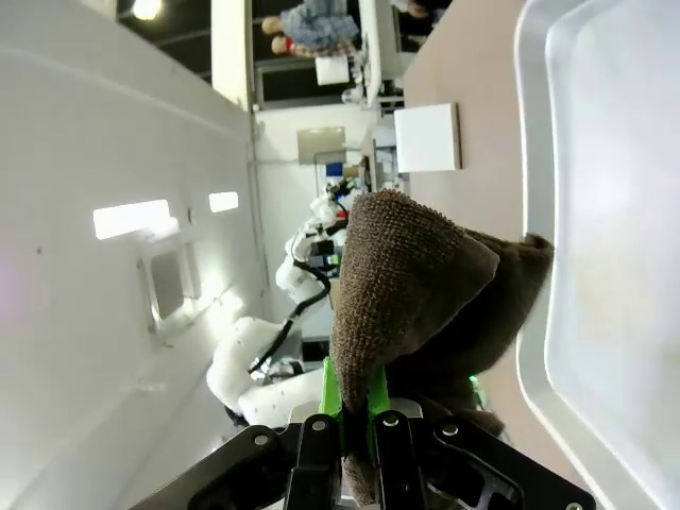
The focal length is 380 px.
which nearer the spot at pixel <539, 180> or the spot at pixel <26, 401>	spot at pixel <539, 180>
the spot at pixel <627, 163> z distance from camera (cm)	20.0
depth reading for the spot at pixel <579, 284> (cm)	27.6
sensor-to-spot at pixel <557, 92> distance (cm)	27.1
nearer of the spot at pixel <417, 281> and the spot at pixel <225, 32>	spot at pixel <417, 281>
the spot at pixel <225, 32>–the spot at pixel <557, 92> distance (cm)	616.5
